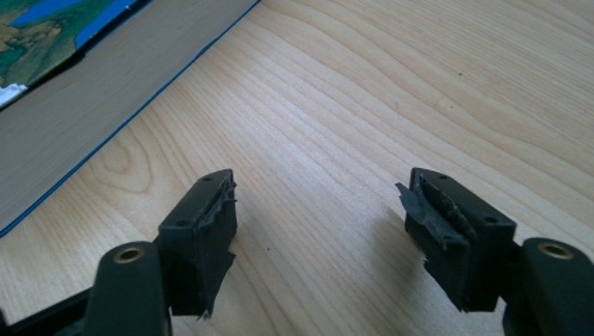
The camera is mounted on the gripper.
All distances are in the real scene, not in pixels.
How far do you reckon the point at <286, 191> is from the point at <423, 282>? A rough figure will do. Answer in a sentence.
The point at <423, 282> lies at a distance from the point at <286, 191> of about 6 centimeters.
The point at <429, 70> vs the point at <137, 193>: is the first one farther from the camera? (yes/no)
Yes.
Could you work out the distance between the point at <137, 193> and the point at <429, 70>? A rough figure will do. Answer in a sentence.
Between the point at <137, 193> and the point at <429, 70>, the distance is 14 centimeters.
